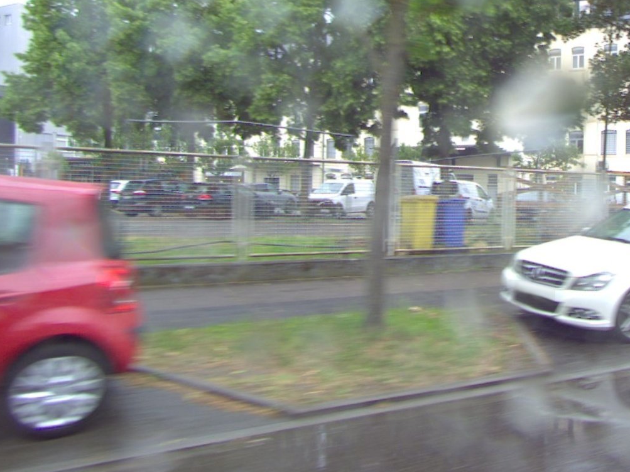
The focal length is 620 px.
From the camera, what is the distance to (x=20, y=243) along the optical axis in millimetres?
4167

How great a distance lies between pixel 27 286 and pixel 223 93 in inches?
841

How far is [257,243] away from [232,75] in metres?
13.5

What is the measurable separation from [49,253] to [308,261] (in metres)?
6.09

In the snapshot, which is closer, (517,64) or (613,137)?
(517,64)

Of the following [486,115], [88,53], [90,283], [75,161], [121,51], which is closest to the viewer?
[90,283]

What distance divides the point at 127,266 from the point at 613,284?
4.64 m

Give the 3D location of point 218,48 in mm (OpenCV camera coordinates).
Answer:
(-3203, -6209, 21826)

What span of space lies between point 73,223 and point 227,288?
16.1 ft

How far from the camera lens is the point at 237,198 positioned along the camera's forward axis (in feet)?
32.2

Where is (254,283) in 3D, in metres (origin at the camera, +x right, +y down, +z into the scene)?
(-0.85, 0.66, 9.57)

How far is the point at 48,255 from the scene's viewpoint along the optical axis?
4.24 m

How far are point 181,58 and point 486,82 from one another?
39.2 ft

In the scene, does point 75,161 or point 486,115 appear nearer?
point 75,161

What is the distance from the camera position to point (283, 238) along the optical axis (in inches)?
481

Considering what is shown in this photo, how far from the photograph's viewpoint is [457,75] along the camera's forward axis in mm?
17207

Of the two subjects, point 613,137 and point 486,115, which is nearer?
point 486,115

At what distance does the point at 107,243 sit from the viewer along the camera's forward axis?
14.7 feet

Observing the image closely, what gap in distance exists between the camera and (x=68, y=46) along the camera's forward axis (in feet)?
90.5

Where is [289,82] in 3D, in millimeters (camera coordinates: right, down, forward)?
(-804, -5007, 21227)

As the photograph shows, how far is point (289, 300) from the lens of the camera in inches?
400

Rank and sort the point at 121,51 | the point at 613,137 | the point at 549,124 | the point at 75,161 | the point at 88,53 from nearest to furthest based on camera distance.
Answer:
1. the point at 75,161
2. the point at 549,124
3. the point at 121,51
4. the point at 88,53
5. the point at 613,137

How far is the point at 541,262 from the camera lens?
6636 millimetres
